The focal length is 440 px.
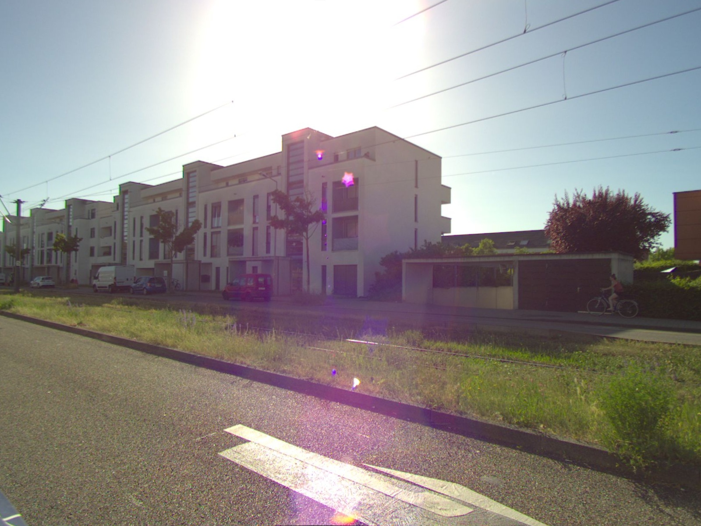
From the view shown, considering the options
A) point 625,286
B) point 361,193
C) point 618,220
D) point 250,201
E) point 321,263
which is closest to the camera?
point 625,286

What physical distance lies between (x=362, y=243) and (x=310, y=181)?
23.5 feet

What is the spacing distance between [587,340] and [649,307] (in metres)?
8.97

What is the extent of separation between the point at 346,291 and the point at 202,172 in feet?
74.3

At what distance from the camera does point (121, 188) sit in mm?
55271

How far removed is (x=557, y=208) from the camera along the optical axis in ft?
93.4

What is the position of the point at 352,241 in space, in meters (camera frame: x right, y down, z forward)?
(0.08, -1.54, 31.89)

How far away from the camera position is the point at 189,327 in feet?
29.7

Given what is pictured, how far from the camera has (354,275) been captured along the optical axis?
31.6 metres

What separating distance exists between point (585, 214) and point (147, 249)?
4473 cm

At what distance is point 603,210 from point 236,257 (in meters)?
25.4

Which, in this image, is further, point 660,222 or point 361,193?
point 361,193

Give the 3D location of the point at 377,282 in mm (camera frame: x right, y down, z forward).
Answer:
(1638, 1211, 27968)

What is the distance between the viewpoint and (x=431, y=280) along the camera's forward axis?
92.0 ft

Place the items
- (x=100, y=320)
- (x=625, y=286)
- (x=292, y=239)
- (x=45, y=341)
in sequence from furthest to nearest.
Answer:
(x=292, y=239)
(x=625, y=286)
(x=100, y=320)
(x=45, y=341)

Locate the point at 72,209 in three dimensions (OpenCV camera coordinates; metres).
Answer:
(-42.83, -8.01, 64.72)

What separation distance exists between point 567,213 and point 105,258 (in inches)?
2320

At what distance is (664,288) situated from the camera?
58.3 feet

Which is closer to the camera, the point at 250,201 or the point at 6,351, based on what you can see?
the point at 6,351

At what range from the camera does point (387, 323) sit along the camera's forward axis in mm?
14191

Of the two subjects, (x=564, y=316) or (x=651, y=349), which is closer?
(x=651, y=349)

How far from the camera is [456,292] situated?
30337 millimetres

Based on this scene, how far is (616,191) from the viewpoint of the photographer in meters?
27.3
